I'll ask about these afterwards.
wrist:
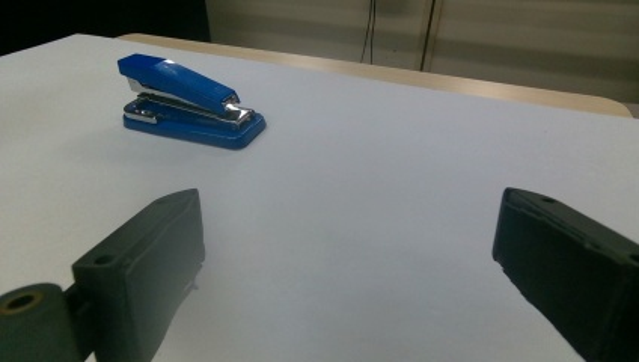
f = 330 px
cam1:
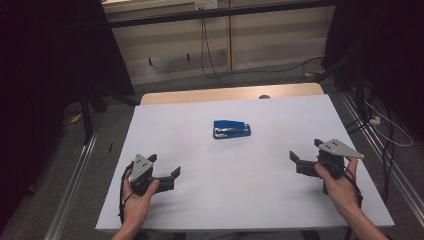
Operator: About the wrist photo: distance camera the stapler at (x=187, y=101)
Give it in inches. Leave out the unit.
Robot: 11.1
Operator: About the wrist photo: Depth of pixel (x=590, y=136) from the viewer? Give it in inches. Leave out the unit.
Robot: 10.9
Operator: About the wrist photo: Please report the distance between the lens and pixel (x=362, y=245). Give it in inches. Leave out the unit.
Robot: 7.6
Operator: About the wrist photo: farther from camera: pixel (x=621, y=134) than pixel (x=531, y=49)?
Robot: no
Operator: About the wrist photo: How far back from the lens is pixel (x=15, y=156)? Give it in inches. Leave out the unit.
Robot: 10.8
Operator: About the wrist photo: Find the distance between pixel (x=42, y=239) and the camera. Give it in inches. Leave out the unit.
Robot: 7.9
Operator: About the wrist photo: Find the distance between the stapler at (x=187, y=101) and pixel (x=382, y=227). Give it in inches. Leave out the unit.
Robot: 7.8
